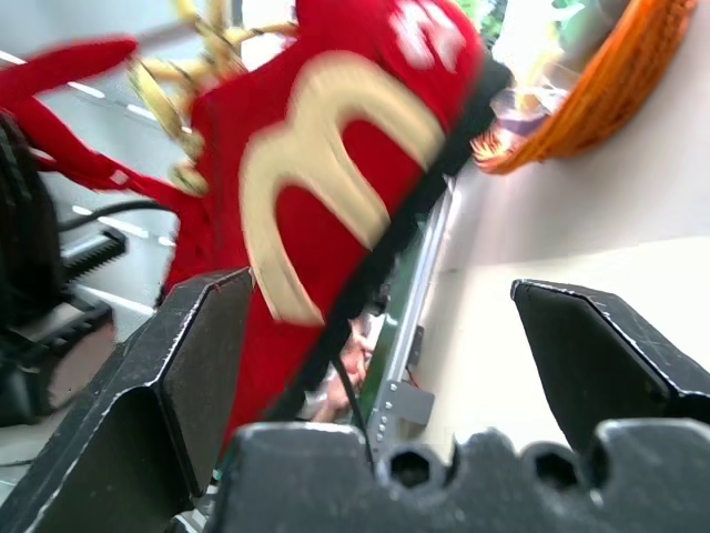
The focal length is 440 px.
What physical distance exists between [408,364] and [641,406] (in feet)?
1.485

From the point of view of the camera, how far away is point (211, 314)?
7.6 cm

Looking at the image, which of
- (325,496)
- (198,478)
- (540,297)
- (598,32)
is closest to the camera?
(325,496)

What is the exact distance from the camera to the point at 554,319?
8.8 centimetres

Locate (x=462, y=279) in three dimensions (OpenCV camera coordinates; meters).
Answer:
(0.124, 0.013, 0.486)

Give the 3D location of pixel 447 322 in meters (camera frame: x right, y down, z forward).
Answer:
(0.108, 0.061, 0.483)

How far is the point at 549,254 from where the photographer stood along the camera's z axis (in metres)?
0.342

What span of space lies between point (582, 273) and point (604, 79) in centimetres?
12.4

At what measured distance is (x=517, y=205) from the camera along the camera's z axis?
0.416 metres

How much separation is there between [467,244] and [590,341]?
0.440 metres

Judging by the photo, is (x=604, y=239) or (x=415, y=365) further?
(x=415, y=365)

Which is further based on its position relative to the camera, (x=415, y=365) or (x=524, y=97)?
(x=415, y=365)

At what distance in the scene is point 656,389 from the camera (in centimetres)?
6.1

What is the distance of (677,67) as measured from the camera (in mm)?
265

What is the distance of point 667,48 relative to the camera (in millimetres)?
237

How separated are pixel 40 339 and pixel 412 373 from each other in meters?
0.401

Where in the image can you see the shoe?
[333, 168]

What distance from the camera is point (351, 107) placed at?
0.173 m
